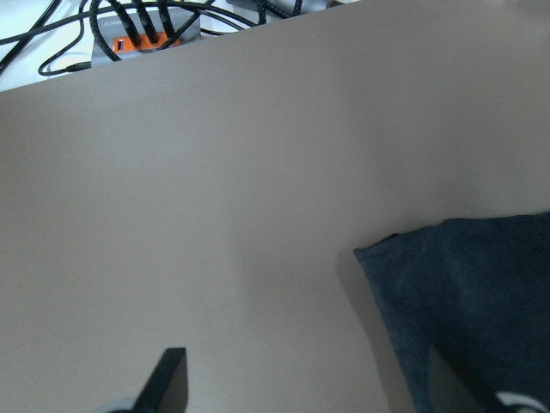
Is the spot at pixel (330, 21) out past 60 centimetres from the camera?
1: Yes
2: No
2
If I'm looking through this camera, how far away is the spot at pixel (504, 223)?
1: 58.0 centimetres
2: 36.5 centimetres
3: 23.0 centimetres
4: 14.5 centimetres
3
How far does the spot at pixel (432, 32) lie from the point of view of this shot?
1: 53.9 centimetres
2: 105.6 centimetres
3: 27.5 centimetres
3
